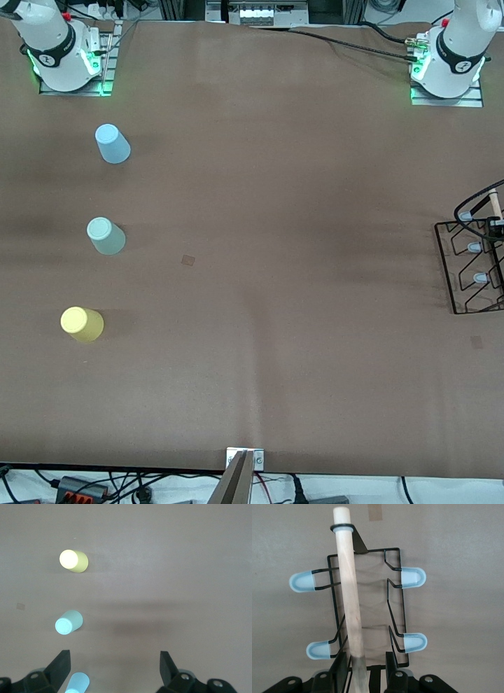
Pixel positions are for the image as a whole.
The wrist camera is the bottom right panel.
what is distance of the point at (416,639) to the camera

Around 0.17 metres.

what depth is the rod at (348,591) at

Around 0.14 metres.

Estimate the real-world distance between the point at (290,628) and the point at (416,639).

Around 0.26 metres.

